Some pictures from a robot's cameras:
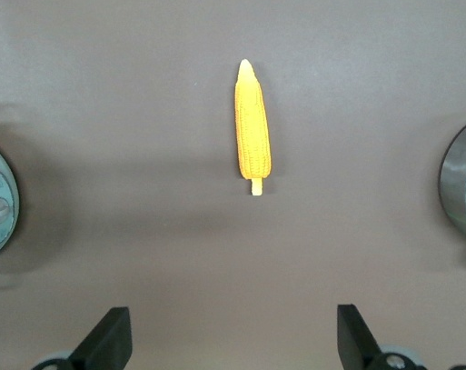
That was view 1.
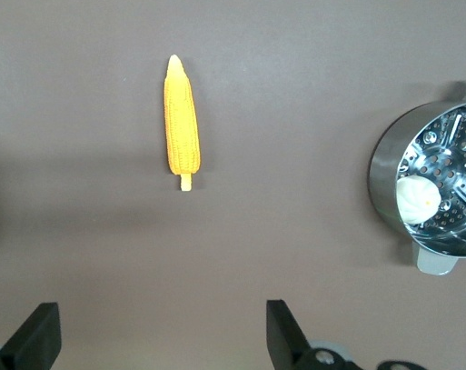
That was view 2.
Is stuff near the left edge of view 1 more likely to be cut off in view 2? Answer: Yes.
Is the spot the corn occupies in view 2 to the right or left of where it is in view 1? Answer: Left.
